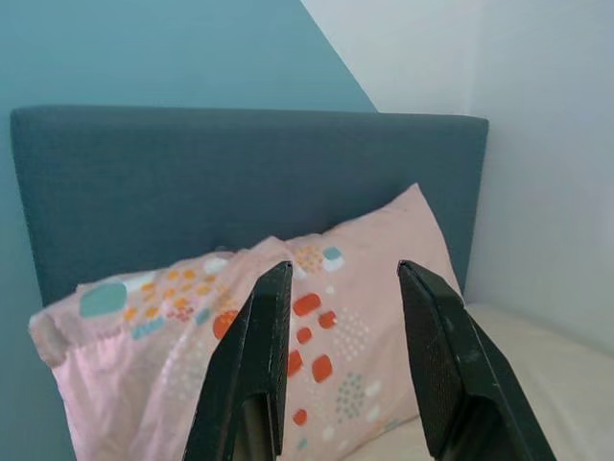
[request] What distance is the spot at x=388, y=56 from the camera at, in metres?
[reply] About 0.779m
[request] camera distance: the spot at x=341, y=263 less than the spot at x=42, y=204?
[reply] No
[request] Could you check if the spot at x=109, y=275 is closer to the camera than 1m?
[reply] Yes
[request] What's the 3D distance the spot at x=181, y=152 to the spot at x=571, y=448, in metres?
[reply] About 0.716m
